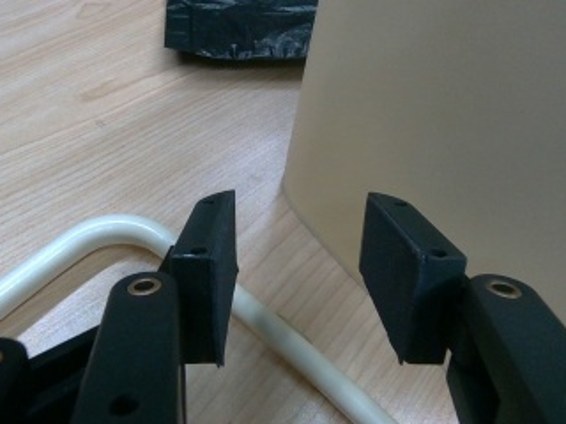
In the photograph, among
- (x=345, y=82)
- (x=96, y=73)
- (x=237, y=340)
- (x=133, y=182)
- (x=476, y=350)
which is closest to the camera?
(x=476, y=350)

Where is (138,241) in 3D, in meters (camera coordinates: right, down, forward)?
(-0.057, 0.011, 0.148)

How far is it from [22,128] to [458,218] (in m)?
0.184

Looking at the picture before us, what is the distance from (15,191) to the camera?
0.155m

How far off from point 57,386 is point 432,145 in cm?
10.5

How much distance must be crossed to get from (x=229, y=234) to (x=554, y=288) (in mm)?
90

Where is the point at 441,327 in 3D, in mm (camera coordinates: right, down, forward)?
(32, 24, 79)

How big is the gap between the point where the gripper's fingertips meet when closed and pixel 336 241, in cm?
4.8

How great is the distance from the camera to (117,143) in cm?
17.4

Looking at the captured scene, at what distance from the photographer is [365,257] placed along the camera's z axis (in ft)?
0.342

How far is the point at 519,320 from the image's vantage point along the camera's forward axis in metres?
0.063

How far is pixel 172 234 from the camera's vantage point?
0.151 meters

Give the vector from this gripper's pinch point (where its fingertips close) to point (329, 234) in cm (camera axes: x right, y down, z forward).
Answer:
(1.5, 0.2, 4.6)

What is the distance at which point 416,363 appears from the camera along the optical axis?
82 millimetres

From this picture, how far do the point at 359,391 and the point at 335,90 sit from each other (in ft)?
0.335

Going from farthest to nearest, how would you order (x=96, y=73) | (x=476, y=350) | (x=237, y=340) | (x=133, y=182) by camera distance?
(x=96, y=73)
(x=133, y=182)
(x=237, y=340)
(x=476, y=350)

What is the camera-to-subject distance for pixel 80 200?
6.23 inches

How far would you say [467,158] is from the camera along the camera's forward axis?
106 mm

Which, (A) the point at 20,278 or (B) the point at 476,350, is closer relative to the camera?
(B) the point at 476,350

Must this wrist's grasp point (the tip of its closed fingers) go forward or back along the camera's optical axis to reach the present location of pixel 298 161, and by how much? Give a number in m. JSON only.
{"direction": "forward", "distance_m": 0.042}

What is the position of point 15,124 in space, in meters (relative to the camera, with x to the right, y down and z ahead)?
(-0.123, -0.040, 0.170)

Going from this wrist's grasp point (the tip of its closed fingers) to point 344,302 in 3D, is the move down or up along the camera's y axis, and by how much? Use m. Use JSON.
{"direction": "down", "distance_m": 0.029}

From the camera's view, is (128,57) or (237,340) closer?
(237,340)

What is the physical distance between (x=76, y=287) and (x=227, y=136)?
94 mm

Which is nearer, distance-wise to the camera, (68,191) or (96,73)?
(68,191)

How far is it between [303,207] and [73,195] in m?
0.098

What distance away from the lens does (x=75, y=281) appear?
0.142 metres
